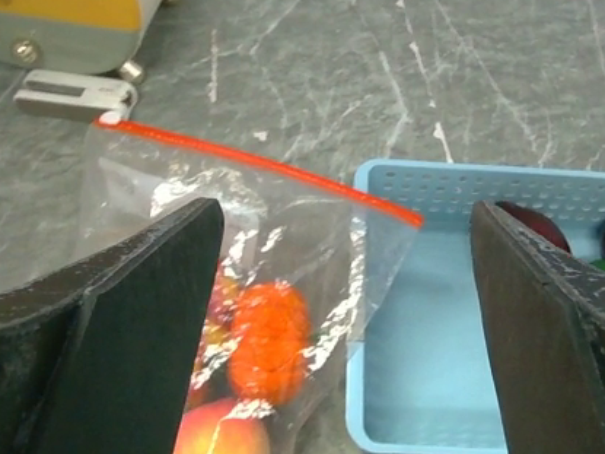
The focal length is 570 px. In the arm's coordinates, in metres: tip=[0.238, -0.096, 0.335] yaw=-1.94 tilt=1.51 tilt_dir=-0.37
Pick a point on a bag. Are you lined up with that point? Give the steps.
Bag: pixel (296, 243)
Going straight down, the gripper lands at: (319, 437)
Error right in the picture ≈ -0.027 m
Error up in the picture ≈ 0.112 m
Picture right, in the arm's axes = (cos(yaw), sin(yaw)) = (cos(-1.94), sin(-1.94)) = (-0.361, -0.933)
Picture up, in the arm's axes = (-sin(yaw), cos(yaw)) = (0.933, -0.361)
Move = error right × picture right + error up × picture up = -0.027 × (-0.361, -0.933) + 0.112 × (0.933, -0.361) = (0.114, -0.015) m
New position = tip + move = (0.238, -0.096) + (0.114, -0.015) = (0.352, -0.111) m
Length of the move = √(0.114² + (-0.015)²) = 0.115 m
Lined up (within 0.02 m)? 0.115 ≥ 0.02, so no
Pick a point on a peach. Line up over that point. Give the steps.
Peach: pixel (223, 448)
Going straight down, the gripper lands at: (319, 437)
Error right in the picture ≈ -0.059 m
Error up in the picture ≈ -0.020 m
Picture right, in the arm's axes = (cos(yaw), sin(yaw)) = (cos(-1.94), sin(-1.94)) = (-0.361, -0.933)
Picture up, in the arm's axes = (-sin(yaw), cos(yaw)) = (0.933, -0.361)
Move = error right × picture right + error up × picture up = -0.059 × (-0.361, -0.933) + (-0.020) × (0.933, -0.361) = (0.003, 0.062) m
New position = tip + move = (0.238, -0.096) + (0.003, 0.062) = (0.241, -0.034) m
Length of the move = √(0.003² + 0.062²) = 0.062 m
Already lined up (within 0.02 m)? 0.062 ≥ 0.02, so no
